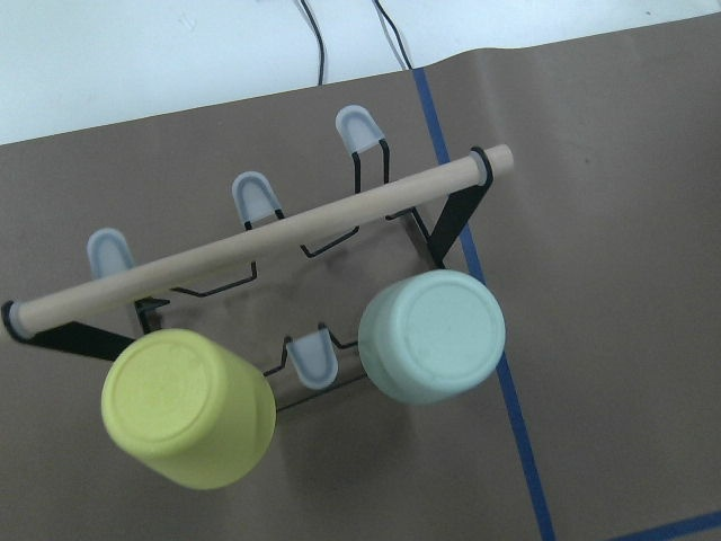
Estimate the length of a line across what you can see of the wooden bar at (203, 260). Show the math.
Real span ≈ 22.2 cm
Edge pixels: (11, 323), (482, 169)
Span in the image = √((482 − 11)² + (323 − 169)²) = 496 px
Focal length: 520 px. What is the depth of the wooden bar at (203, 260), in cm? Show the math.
Depth = focal length × real span / span in the image = 520 × 22.2 / 496 = 23.3 cm
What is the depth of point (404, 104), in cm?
45.4
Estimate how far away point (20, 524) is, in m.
0.372
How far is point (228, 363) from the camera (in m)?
0.251
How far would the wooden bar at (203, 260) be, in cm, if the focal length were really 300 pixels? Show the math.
Depth = focal length × real span / span in the image = 300 × 22.2 / 496 = 13.4 cm
